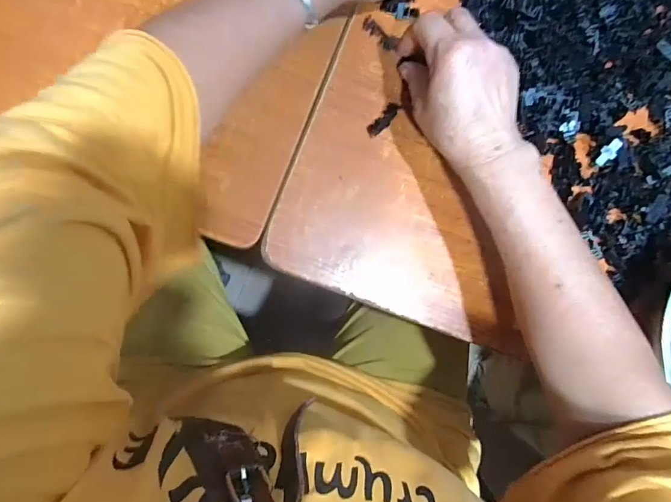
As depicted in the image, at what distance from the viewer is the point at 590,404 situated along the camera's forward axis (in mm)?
286

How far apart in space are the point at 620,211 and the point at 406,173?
0.209 meters

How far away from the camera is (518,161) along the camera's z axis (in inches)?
12.25

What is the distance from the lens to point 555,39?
0.387m

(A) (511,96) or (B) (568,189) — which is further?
(B) (568,189)

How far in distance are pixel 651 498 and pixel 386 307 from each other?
8.18 inches

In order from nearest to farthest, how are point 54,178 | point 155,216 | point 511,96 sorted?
point 54,178
point 155,216
point 511,96

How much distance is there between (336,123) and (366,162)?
43 mm

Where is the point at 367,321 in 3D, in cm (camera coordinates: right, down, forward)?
(3.8, 8.3, 50.6)

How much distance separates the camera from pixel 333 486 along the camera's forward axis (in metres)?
0.265

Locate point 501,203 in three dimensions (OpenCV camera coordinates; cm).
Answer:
(12.0, -3.5, 31.0)

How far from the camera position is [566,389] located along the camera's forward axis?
29.6 centimetres

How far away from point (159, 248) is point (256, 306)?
2.333ft

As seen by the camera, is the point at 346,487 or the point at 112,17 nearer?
the point at 346,487

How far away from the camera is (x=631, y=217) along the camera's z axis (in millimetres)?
412

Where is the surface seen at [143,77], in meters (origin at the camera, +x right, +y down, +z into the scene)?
(-0.108, -0.098, 0.238)

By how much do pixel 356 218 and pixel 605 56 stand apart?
279mm

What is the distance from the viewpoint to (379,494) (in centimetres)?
26.2

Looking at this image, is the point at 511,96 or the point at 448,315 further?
the point at 448,315

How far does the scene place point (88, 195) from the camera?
0.196 metres

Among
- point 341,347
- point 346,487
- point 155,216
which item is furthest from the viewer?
point 341,347

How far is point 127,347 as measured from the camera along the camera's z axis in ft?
1.231

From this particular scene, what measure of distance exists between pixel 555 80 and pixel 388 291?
243 mm
